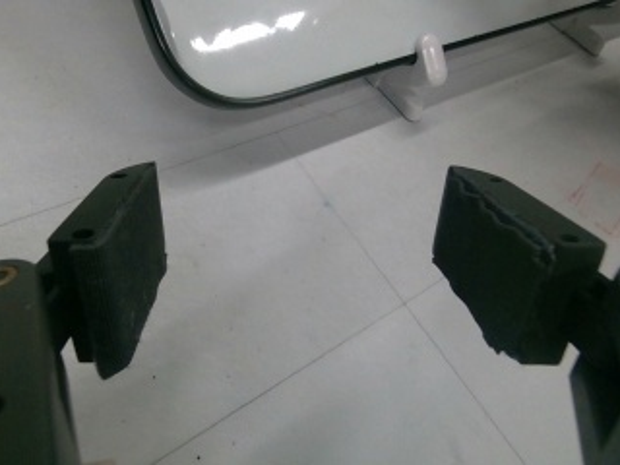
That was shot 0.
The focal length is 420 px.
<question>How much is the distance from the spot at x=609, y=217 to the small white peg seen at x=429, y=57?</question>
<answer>0.12 meters</answer>
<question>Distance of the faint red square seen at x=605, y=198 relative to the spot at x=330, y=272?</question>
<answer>0.16 meters</answer>
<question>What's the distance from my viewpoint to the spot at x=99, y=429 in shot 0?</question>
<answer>0.11 meters</answer>
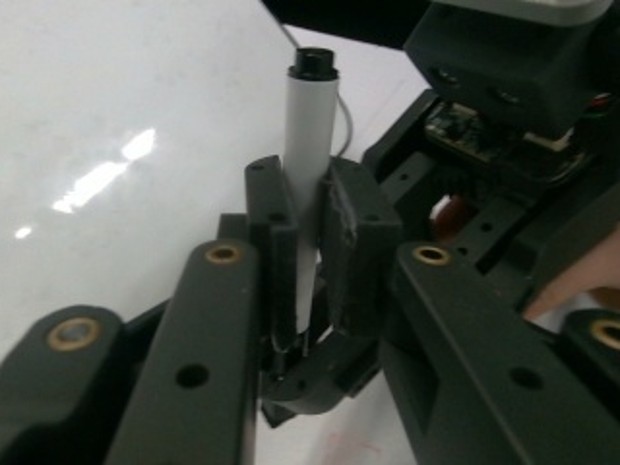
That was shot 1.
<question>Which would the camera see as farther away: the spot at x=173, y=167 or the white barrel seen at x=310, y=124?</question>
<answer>the spot at x=173, y=167</answer>
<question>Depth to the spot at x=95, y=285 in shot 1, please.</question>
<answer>0.18 meters</answer>
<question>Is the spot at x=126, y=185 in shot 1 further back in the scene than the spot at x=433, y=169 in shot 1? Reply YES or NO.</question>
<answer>YES</answer>
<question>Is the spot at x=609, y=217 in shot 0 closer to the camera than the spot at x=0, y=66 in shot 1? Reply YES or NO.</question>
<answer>NO</answer>
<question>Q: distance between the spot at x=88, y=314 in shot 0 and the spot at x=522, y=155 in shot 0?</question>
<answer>0.22 meters</answer>
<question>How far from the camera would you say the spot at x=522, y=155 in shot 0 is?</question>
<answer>0.22 meters</answer>
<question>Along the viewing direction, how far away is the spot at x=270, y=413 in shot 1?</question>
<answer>0.14 meters</answer>
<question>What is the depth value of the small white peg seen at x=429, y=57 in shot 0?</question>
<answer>0.19 meters</answer>
